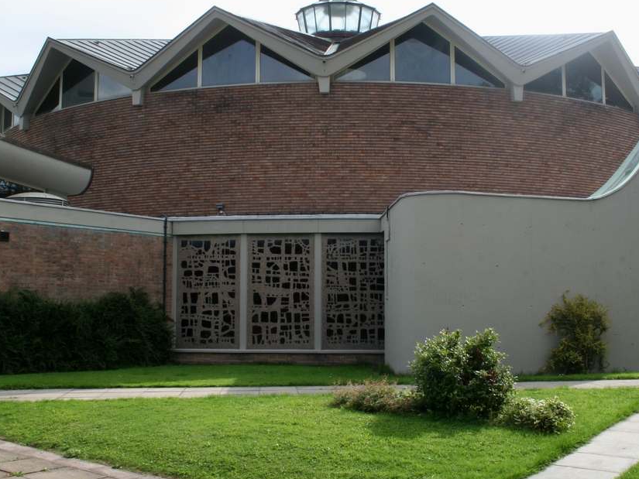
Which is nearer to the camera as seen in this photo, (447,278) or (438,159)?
(447,278)

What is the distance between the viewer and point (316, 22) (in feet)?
87.1

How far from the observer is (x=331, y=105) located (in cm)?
1721

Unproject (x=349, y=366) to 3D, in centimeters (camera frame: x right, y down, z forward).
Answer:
(66, 279, 1415)

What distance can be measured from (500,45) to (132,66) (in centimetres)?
1174

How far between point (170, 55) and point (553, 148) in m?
10.9

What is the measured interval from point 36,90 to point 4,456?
54.1 feet

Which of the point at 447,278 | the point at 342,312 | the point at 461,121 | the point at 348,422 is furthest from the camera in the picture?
the point at 461,121

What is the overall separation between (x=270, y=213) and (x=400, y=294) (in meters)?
5.60

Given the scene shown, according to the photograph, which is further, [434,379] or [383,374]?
[383,374]

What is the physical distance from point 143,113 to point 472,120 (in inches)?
360

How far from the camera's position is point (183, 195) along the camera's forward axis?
681 inches

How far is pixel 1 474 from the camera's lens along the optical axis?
19.2ft

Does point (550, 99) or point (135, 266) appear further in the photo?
point (550, 99)

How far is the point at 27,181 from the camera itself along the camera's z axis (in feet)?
54.4

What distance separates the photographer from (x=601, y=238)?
1214cm

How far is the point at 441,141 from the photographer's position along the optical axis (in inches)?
674

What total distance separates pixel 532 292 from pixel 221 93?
10.2 metres

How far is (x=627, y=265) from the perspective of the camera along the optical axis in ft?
40.2

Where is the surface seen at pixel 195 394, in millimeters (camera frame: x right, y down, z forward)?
(-1885, 2358, 9864)

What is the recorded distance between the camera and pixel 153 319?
47.6ft

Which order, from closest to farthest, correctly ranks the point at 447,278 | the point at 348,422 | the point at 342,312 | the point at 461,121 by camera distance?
the point at 348,422
the point at 447,278
the point at 342,312
the point at 461,121

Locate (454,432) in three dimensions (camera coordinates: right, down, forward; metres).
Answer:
(1.42, 2.04, 6.79)
